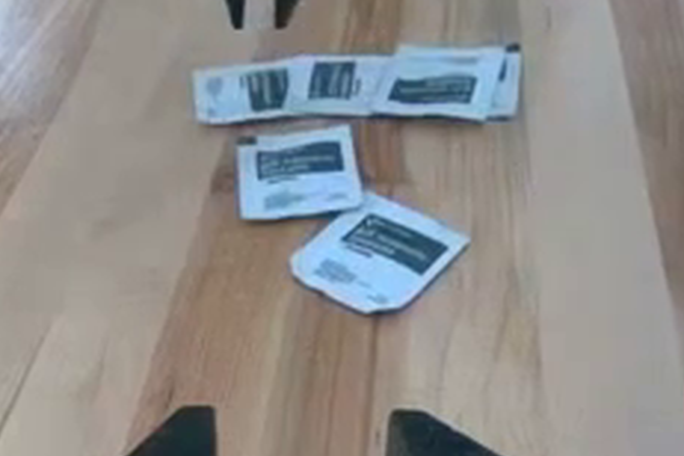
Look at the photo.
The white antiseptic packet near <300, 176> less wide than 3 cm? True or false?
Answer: False
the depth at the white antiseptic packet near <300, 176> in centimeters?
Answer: Looks like 40.3 cm.
